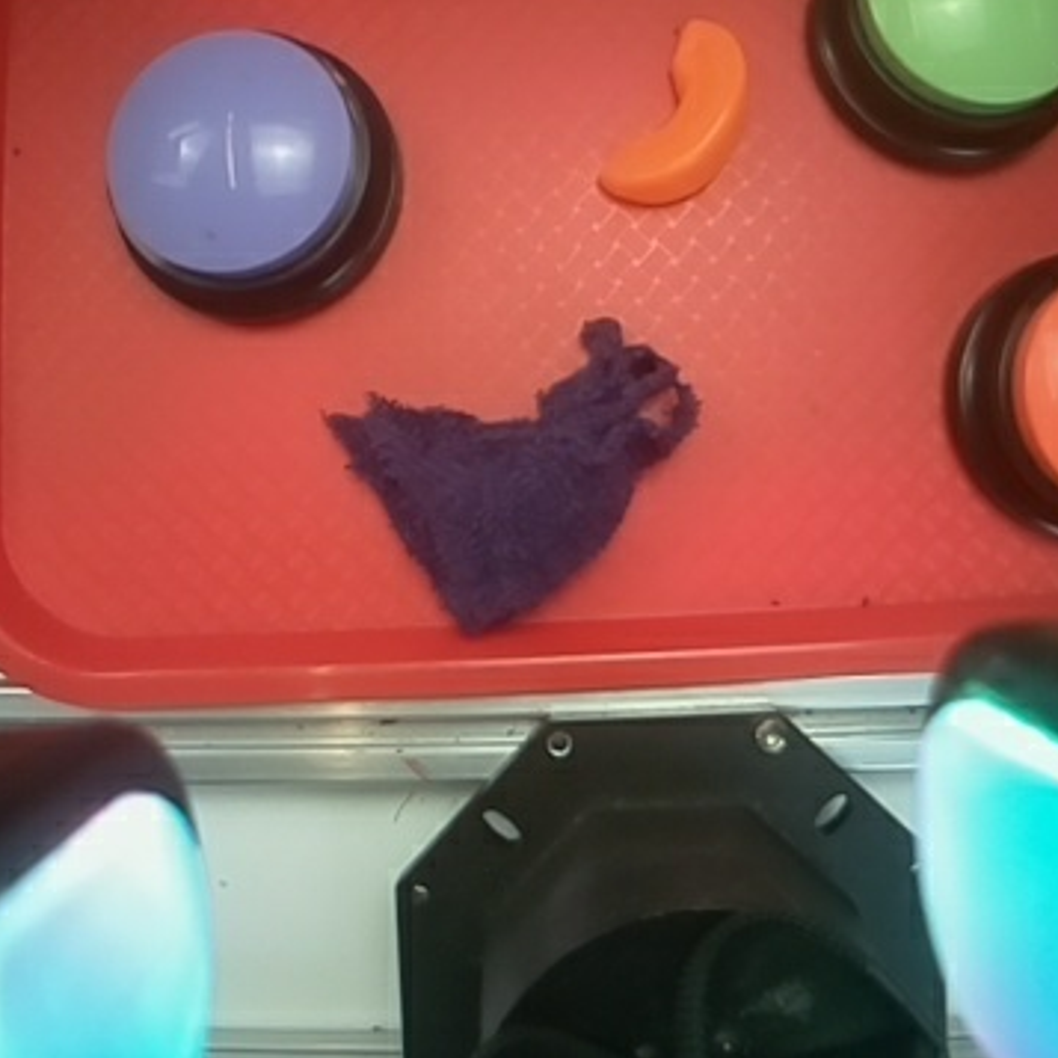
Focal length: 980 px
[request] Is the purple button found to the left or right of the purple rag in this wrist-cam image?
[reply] left
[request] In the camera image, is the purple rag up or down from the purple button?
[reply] down
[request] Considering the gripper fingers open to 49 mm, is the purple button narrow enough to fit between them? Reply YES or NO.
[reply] NO
